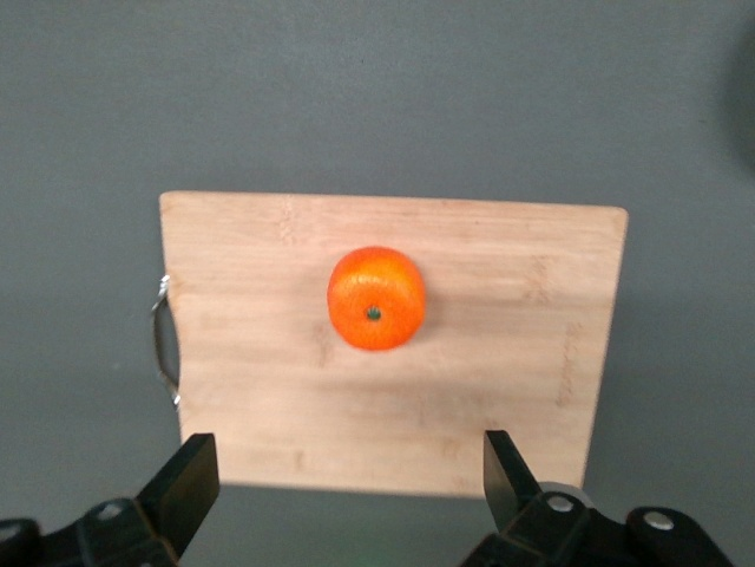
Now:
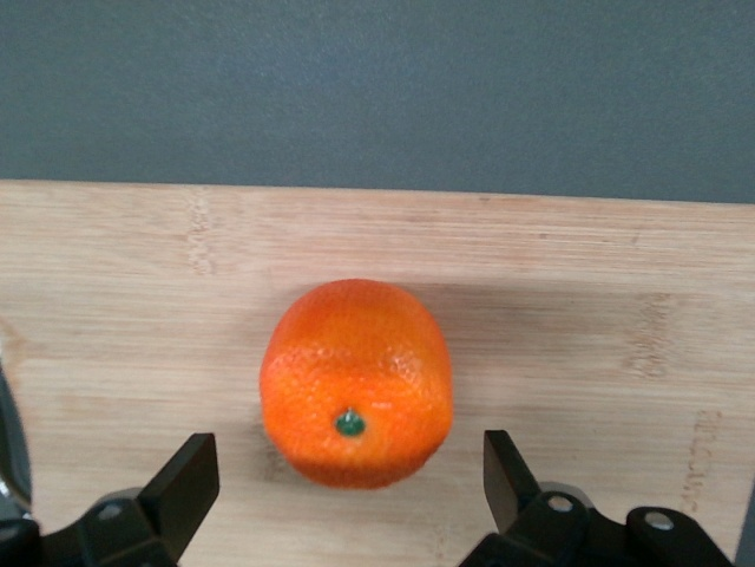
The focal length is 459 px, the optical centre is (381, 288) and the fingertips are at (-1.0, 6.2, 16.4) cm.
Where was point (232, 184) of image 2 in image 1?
[304, 193]
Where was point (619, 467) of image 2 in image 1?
[524, 357]
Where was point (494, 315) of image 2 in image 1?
[451, 267]
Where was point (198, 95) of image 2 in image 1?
[284, 142]
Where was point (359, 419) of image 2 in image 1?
[378, 312]
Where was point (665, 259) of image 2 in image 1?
[545, 236]
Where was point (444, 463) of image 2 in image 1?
[423, 354]
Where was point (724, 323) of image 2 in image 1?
[579, 272]
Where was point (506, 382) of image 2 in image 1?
[458, 305]
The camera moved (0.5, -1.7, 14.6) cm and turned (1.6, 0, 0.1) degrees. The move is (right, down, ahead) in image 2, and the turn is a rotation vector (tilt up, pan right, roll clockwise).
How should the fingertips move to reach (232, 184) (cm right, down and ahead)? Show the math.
In image 1: (304, 193)
Lens distortion: small
With the camera's turn undone = (304, 193) rotated by (-1.6, 0, -0.1) degrees = (304, 206)
Parallax in x = 304 - 232 = 72 px
Pixels from centre = 304 - 381 = -77 px
Depth = (focal length * move right - pixels from centre * move ahead) / parallax = (459 * 0.5 - (-77) * 14.6) / 72 = (229.5 - (-1124.2)) / 72 = 1353.7 / 72 = 18.8 cm
Right of the camera = (x - centre x) * depth / focal length = (232 - 381) * 18.8 / 459 = -6.1 cm
Down from the camera = (y - centre y) * depth / focal length = (184 - 288) * 18.8 / 459 = -4.3 cm
Offset = (right, down, depth) - fingertips = (-6.1, -4.3, 18.8) - (-1.0, 6.2, 16.4) = (-5.1, -10.5, 2.4) cm
Between the fingers? no
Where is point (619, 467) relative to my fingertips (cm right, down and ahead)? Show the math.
In image 1: (524, 357)
Lens distortion: small
With the camera's turn undone = (524, 357) rotated by (-1.6, 0, -0.1) degrees = (525, 370)
Parallax in y = 370 - 467 = -97 px
Pixels from centre = 370 - 288 = 82 px
Depth = (focal length * move down - pixels from centre * move ahead) / parallax = (459 * (-1.7) - 82 * 14.6) / (-97) = (-780.3 - 1197.2) / (-97) = -1977.5 / (-97) = 20.4 cm
Right of the camera = (x - centre x) * depth / focal length = (619 - 381) * 20.4 / 459 = 10.6 cm
Down from the camera = (y - centre y) * depth / focal length = (467 - 288) * 20.4 / 459 = 8.0 cm
Offset = (right, down, depth) - fingertips = (10.6, 8.0, 20.4) - (-1.0, 6.2, 16.4) = (11.6, 1.8, 4.0) cm
Between the fingers? no
